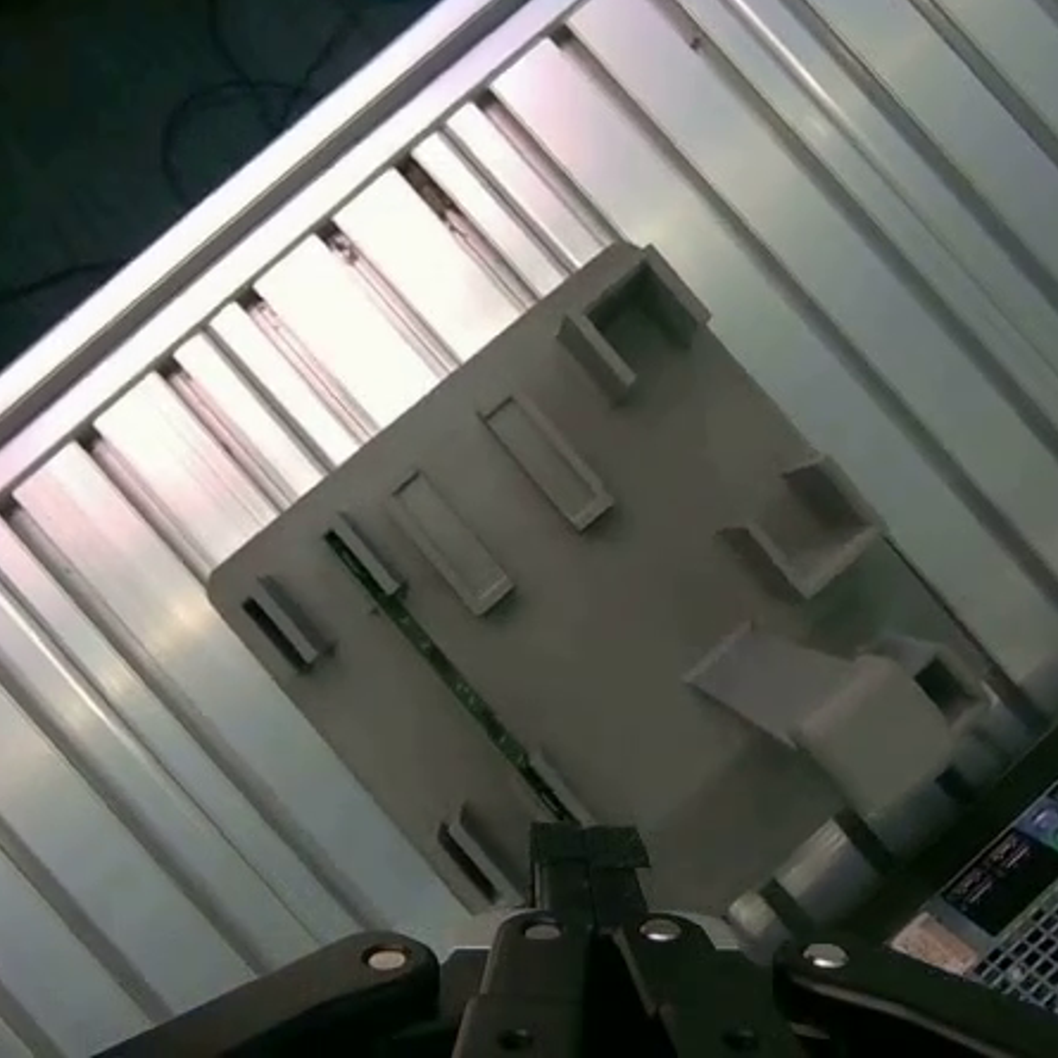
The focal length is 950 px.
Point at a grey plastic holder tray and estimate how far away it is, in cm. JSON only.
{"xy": [502, 607], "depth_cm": 34.5}
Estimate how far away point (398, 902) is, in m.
0.348
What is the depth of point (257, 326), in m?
0.358
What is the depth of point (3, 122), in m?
1.164
